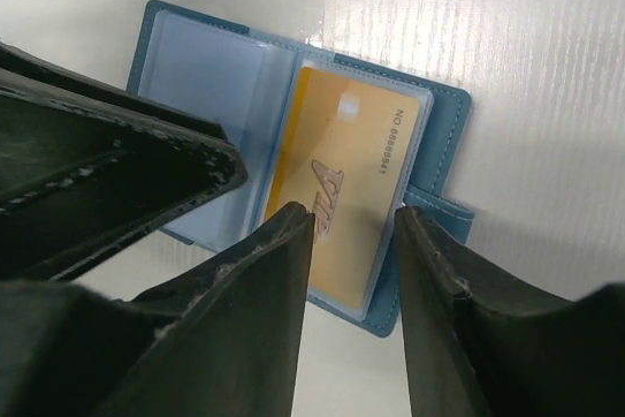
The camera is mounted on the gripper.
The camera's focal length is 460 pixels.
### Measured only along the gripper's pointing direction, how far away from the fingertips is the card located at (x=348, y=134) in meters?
0.04

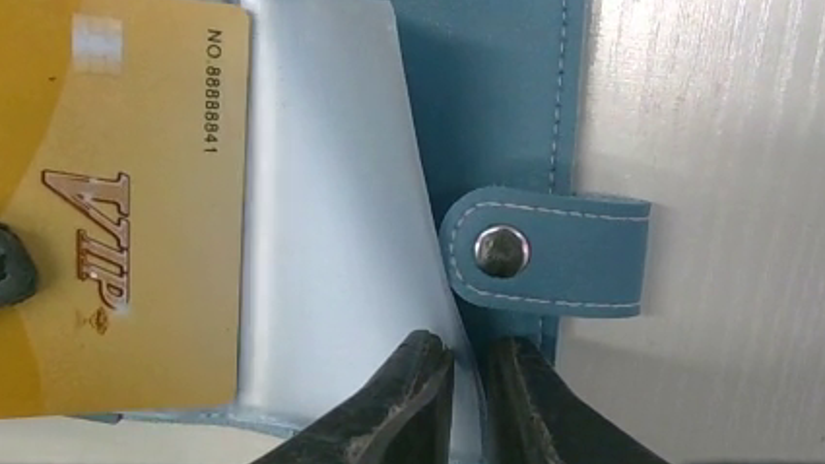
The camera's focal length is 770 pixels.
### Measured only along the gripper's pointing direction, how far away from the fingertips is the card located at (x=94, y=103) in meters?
0.03

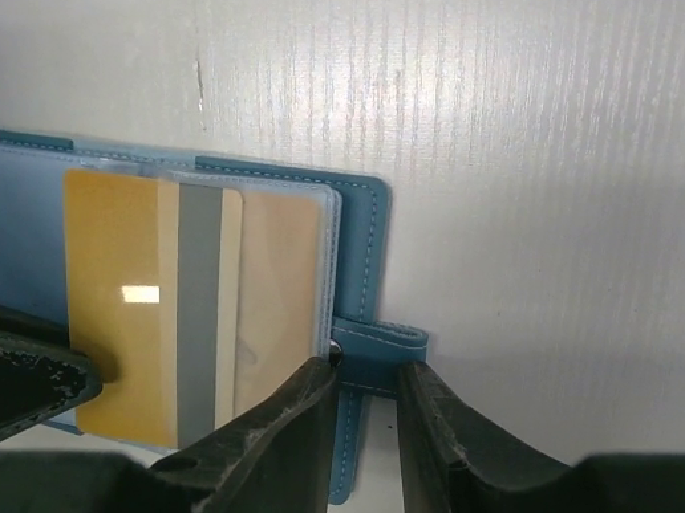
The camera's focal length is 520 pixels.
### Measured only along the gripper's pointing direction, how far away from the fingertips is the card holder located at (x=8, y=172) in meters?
0.06

